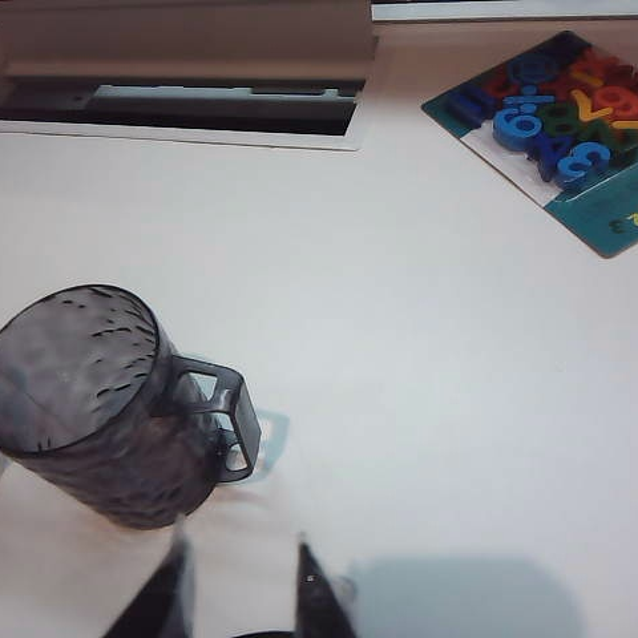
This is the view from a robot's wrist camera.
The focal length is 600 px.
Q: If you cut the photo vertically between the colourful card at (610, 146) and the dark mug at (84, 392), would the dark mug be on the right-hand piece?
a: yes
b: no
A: b
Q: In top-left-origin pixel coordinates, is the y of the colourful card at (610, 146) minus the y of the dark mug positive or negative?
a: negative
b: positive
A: a
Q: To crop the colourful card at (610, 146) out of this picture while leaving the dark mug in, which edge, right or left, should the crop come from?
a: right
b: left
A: a
